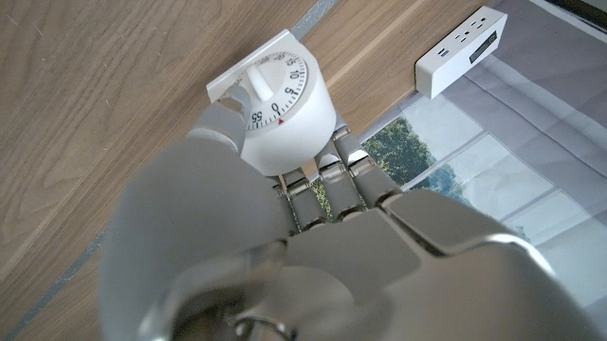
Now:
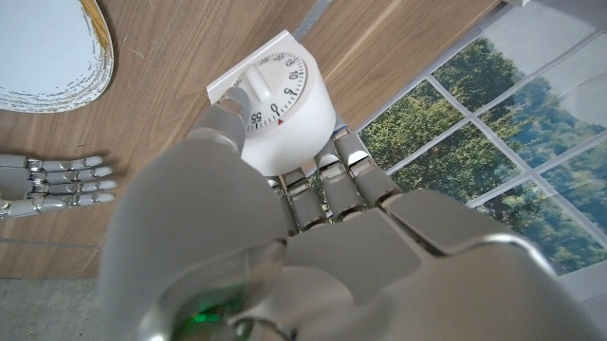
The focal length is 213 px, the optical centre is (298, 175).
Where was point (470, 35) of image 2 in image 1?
[394, 112]
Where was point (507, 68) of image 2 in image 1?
[423, 151]
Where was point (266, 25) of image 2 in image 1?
[174, 106]
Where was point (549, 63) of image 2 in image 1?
[453, 153]
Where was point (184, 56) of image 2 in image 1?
[49, 139]
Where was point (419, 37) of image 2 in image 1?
[349, 114]
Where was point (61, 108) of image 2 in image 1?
out of view
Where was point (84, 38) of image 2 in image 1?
out of view
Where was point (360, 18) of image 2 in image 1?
hidden
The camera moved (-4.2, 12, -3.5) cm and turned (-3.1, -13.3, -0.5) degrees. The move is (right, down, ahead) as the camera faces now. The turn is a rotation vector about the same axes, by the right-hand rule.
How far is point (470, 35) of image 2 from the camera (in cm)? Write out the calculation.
In image 1: (394, 112)
Lens distortion: small, but non-square pixels can throw off triangulation
Depth by eye ≈ 45.0 cm
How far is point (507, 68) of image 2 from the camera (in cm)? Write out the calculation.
In image 1: (423, 151)
Lens distortion: small, but non-square pixels can throw off triangulation
Depth by eye ≈ 40.2 cm
